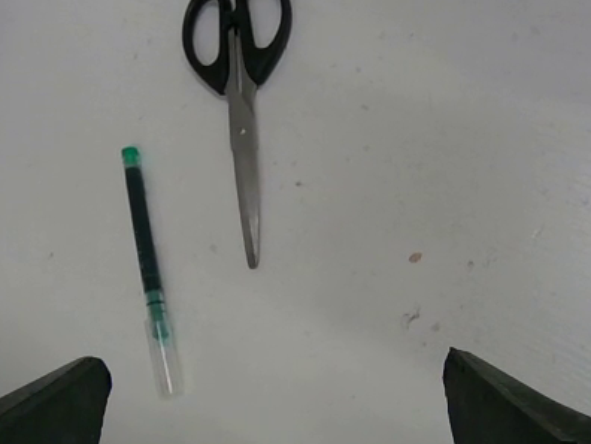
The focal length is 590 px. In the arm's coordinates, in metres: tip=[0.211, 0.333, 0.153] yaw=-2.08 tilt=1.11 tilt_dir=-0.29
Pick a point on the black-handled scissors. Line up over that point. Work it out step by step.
Black-handled scissors: pixel (241, 66)
Going straight down, the gripper lands at: (399, 382)
Error right in the picture ≈ -0.074 m
Error up in the picture ≈ 0.167 m
Picture right, in the arm's axes = (cos(yaw), sin(yaw)) = (cos(-2.08), sin(-2.08)) = (-0.487, -0.873)
Picture up, in the arm's axes = (-sin(yaw), cos(yaw)) = (0.873, -0.487)
Move = error right × picture right + error up × picture up = -0.074 × (-0.487, -0.873) + 0.167 × (0.873, -0.487) = (0.182, -0.017) m
Target = tip + move = (0.211, 0.333) + (0.182, -0.017) = (0.393, 0.316) m
Length of the move = √(0.182² + (-0.017)²) = 0.183 m
Already lined up (within 0.02 m)? 0.183 ≥ 0.02, so no
